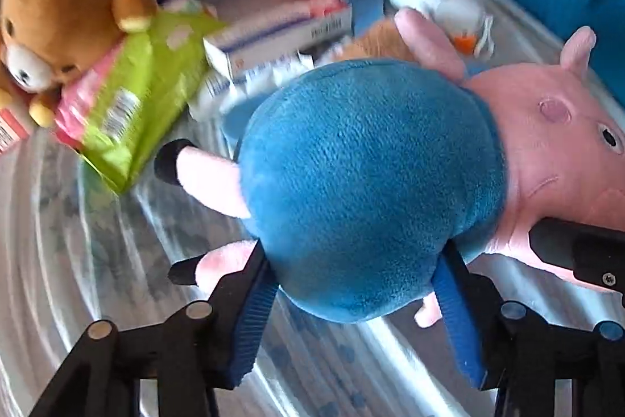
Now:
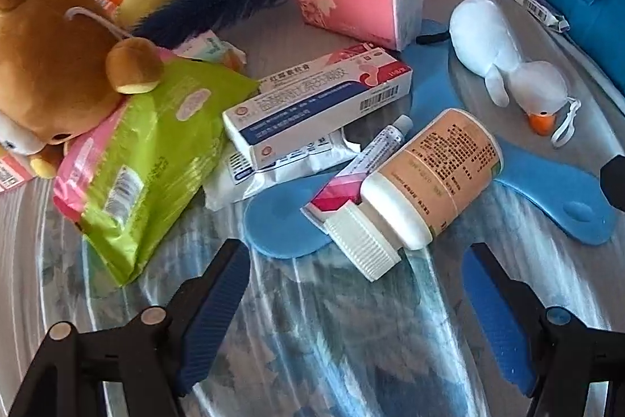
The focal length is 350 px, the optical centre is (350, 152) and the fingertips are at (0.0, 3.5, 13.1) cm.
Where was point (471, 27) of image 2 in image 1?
out of view
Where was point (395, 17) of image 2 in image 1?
out of view
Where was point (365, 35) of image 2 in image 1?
out of view
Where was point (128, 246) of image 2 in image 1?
[123, 158]
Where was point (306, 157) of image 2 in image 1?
[270, 72]
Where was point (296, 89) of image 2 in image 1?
[260, 22]
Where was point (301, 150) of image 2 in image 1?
[266, 65]
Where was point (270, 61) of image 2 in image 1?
[237, 14]
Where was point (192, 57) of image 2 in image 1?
[173, 11]
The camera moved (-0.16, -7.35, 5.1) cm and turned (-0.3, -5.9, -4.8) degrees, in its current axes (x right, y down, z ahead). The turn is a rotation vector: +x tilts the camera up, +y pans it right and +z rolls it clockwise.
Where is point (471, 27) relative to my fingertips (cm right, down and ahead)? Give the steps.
Match in image 1: out of view, so can't triangulate
Depth: about 26.2 cm
Right of the camera: about 9.9 cm
Down from the camera: about -10.2 cm
Offset = (right, down, depth) - fingertips = (9.9, -10.2, 26.2) - (0.0, 3.5, 13.1) = (9.9, -13.7, 13.1) cm
Between the fingers? no
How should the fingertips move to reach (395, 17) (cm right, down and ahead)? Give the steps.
Match in image 1: out of view, so can't triangulate
Depth: about 26.4 cm
Right of the camera: about 3.6 cm
Down from the camera: about -10.8 cm
Offset = (right, down, depth) - fingertips = (3.6, -10.8, 26.4) - (0.0, 3.5, 13.1) = (3.6, -14.3, 13.3) cm
Between the fingers? no
